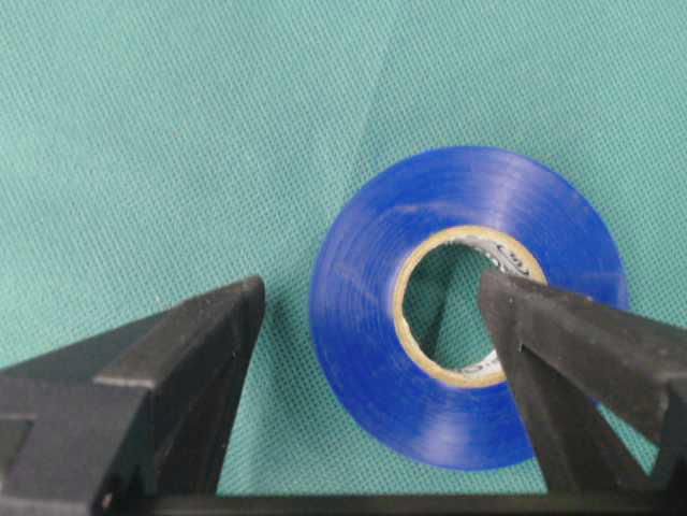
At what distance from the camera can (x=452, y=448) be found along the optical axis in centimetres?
16.0

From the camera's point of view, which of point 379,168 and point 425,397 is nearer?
point 425,397

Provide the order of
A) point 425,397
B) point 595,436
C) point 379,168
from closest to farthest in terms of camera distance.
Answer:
point 595,436 < point 425,397 < point 379,168

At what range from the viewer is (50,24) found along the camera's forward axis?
0.577 feet

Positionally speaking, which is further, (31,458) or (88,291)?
(88,291)

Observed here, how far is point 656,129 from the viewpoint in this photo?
0.614ft

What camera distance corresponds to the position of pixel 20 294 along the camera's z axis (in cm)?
17.2

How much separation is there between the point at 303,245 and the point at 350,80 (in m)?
0.045

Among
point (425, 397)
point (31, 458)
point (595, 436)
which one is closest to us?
point (31, 458)

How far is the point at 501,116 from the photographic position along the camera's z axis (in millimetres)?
184

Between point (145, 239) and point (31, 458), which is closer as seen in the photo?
point (31, 458)

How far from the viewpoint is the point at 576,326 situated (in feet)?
0.358

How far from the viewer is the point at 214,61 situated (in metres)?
0.179

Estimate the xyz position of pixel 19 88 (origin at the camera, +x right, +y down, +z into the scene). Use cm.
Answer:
(-8.0, -4.5, 17.4)

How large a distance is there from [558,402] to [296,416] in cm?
7.0

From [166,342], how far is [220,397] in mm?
38

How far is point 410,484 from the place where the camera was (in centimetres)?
17.7

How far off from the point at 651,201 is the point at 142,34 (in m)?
0.140

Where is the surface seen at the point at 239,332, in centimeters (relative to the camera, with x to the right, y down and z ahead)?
(-2.0, 1.3, 14.1)

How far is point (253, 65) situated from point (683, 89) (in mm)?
115

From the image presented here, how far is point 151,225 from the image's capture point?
17.5cm

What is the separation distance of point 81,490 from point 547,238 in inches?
4.97

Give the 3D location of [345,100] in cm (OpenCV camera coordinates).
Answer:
(0.2, -4.3, 18.1)
